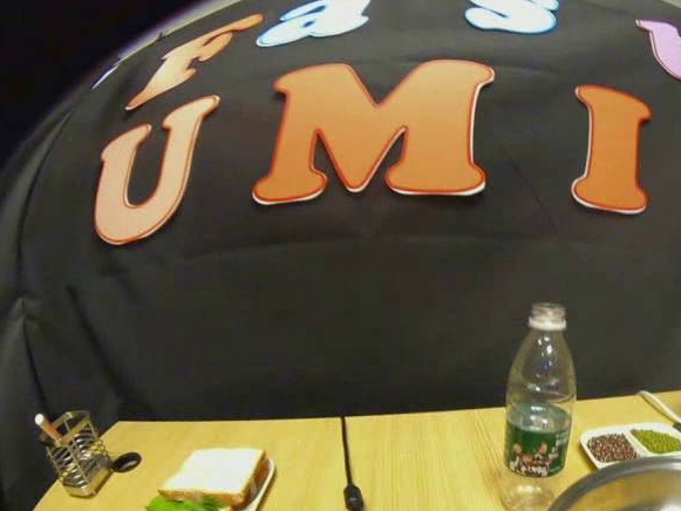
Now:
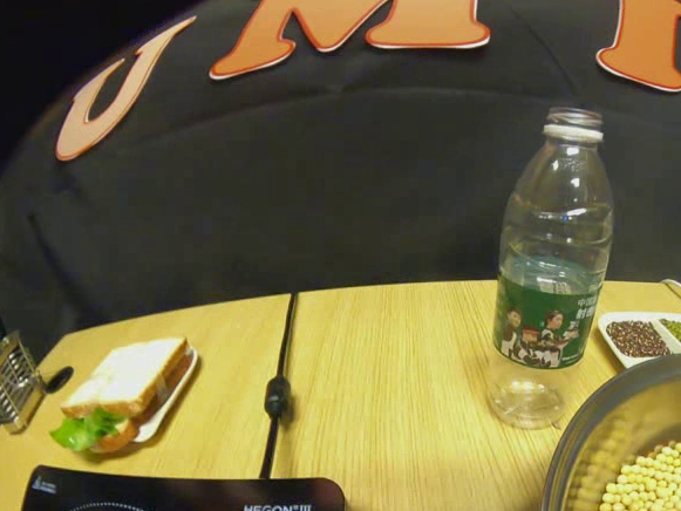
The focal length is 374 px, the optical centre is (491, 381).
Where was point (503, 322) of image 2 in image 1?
[509, 450]
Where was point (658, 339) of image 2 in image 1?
[627, 446]
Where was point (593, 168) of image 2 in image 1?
[560, 351]
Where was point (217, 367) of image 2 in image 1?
[290, 473]
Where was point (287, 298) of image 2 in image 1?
[337, 421]
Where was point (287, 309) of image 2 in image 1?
[340, 432]
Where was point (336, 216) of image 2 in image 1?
[371, 351]
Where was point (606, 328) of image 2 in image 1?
[587, 443]
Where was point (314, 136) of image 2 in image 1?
[351, 282]
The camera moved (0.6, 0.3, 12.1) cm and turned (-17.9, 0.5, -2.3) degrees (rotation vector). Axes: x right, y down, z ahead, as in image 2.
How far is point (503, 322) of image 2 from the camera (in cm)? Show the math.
In image 1: (509, 450)
Lens distortion: too large to triangulate
Depth by eye: about 19.4 cm
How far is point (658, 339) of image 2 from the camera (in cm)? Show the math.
In image 1: (627, 446)
Lens distortion: too large to triangulate
Depth by eye: about 34.0 cm
